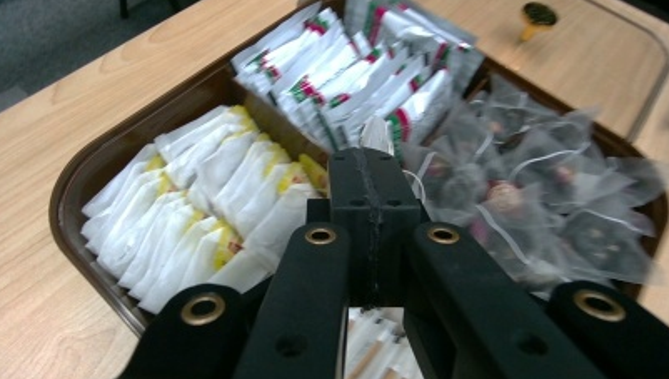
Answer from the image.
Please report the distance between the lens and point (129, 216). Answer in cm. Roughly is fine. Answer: 19 cm
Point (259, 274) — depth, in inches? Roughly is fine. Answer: 8 in
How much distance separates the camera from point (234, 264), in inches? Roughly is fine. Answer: 8 in
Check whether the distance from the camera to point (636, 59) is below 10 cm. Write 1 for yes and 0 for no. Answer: 0
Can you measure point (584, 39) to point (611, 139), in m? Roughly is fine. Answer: 0.20 m
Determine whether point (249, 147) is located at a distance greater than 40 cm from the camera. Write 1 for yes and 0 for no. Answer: 0
